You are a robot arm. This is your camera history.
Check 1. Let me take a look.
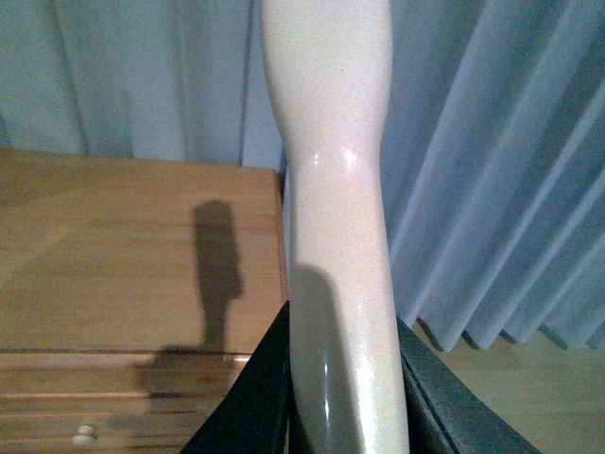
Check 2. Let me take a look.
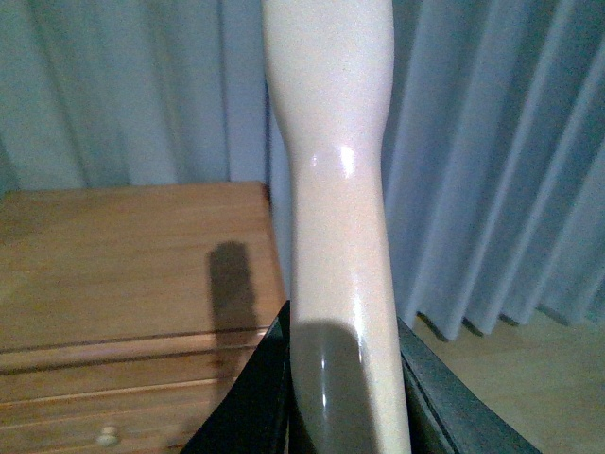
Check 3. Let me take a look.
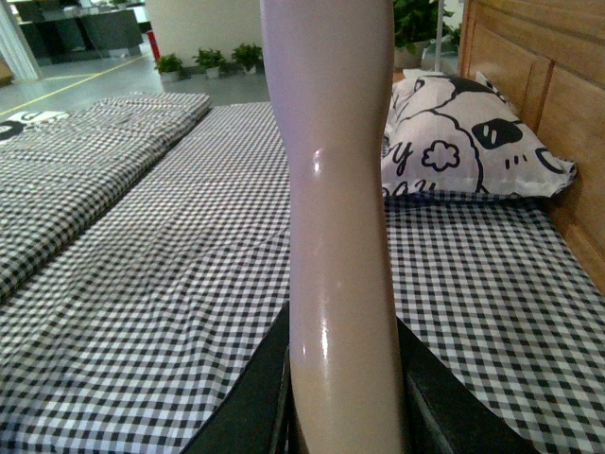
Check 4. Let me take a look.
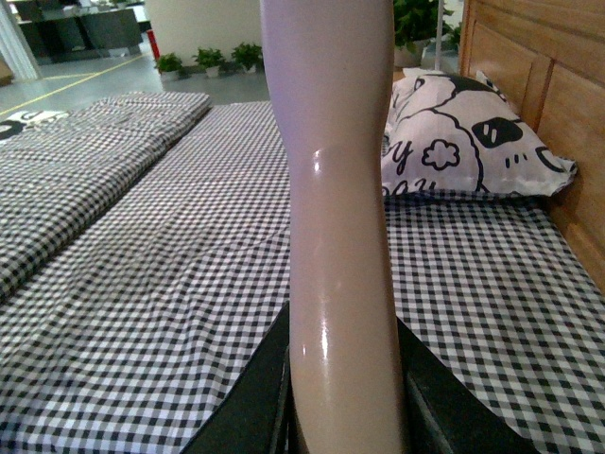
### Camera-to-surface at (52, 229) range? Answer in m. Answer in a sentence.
The distance between the lens and the surface at (52, 229) is 0.831 meters.

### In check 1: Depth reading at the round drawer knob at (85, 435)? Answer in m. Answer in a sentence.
Looking through the camera, the round drawer knob at (85, 435) is about 0.416 meters away.

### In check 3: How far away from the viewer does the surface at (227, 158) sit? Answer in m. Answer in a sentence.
The scene depth at the surface at (227, 158) is 1.226 meters.

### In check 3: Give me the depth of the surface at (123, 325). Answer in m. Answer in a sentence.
The z-distance from the camera to the surface at (123, 325) is 0.635 meters.

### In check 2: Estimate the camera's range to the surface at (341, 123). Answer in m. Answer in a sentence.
The image puts the surface at (341, 123) at a depth of 0.092 meters.

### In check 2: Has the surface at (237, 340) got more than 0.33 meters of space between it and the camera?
Yes

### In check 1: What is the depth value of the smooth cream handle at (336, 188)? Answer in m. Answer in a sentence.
The distance from the camera to the smooth cream handle at (336, 188) is 0.084 meters.

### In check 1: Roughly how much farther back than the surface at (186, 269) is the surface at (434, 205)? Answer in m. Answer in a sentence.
Seen from the camera, the surface at (434, 205) lies further off than the surface at (186, 269) by about 0.327 meters.

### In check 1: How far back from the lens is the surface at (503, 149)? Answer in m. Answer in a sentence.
Looking through the camera, the surface at (503, 149) is about 0.722 meters away.

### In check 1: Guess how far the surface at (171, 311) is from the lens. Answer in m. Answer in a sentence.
By my estimate, the surface at (171, 311) is 0.445 meters from the camera.

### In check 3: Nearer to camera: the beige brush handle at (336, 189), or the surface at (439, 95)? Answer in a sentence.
Weighing the beige brush handle at (336, 189) against the surface at (439, 95) for camera distance, the nearer is the beige brush handle at (336, 189).

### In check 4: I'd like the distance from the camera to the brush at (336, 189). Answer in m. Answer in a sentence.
From the lens, the brush at (336, 189) is about 0.090 meters away.

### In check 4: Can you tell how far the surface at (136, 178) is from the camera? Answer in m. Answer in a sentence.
The distance between the camera and the surface at (136, 178) comes out to 1.143 meters.

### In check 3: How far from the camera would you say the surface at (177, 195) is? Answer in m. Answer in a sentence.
The distance from the camera to the surface at (177, 195) is 1.029 meters.

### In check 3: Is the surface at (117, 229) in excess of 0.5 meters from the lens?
Yes

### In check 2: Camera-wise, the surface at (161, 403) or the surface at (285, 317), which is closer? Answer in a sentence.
Of the two, the surface at (161, 403) and the surface at (285, 317), the one nearest the camera is the surface at (285, 317).

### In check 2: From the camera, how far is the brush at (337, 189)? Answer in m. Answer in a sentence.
The camera sees the brush at (337, 189) at a depth of 0.087 meters.

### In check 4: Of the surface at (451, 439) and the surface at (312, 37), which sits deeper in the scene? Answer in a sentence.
Comparing the surface at (451, 439) with the surface at (312, 37), the object at greater depth is the surface at (312, 37).

